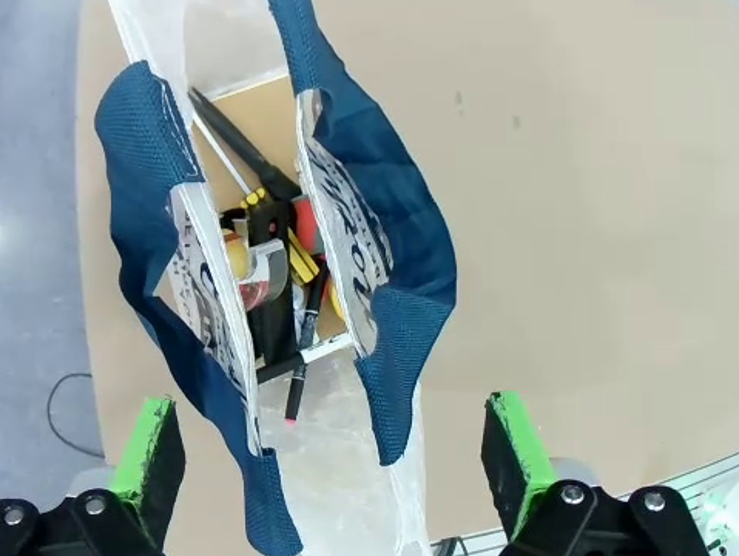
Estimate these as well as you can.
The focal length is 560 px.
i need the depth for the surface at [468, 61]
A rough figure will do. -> Approx. 0.46 m
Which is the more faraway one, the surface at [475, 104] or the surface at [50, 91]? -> The surface at [50, 91]
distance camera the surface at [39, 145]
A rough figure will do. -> Approx. 1.15 m
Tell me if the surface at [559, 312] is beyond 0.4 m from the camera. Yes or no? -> Yes
